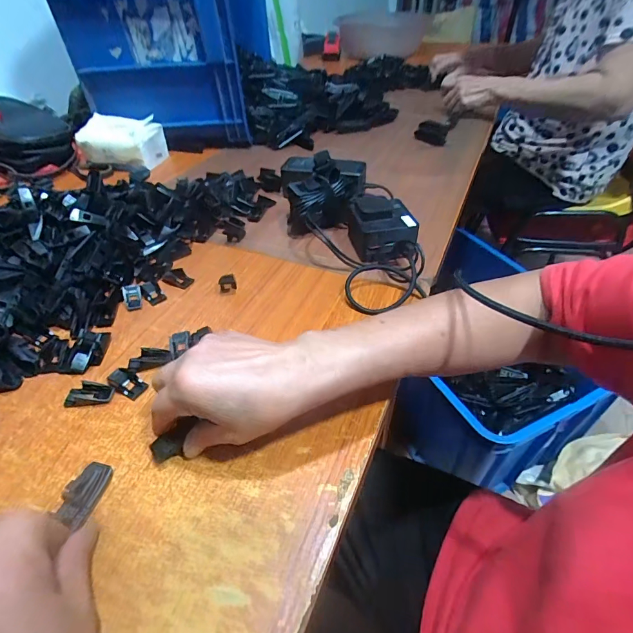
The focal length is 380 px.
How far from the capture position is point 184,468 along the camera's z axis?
0.980 feet

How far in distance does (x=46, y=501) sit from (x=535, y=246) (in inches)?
44.63

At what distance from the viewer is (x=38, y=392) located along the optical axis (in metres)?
0.36

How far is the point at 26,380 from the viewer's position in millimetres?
372

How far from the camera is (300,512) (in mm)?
272

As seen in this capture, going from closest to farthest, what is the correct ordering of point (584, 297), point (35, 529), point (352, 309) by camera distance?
point (35, 529)
point (584, 297)
point (352, 309)

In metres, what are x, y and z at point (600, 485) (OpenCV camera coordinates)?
(0.174, 0.104, 0.234)

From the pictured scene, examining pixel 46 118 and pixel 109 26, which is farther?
pixel 46 118

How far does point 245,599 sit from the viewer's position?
236mm

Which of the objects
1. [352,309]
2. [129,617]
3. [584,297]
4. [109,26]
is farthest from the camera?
[109,26]

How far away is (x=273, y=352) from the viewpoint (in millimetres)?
273

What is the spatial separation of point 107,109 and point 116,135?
0.12 meters

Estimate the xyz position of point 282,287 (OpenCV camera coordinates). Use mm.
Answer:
(-41, -35, 457)

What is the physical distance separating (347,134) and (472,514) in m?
0.77

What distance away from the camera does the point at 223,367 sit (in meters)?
0.26

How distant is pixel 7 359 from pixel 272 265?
11.54 inches

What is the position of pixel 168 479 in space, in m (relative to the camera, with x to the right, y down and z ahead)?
(-0.114, 0.126, 0.294)

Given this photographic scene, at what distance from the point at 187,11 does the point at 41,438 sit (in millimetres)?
725

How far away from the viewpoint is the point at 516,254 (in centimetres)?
104.1

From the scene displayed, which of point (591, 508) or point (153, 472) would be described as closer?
point (591, 508)

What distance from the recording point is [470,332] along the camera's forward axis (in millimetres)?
293

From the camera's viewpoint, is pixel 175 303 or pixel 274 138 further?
pixel 274 138
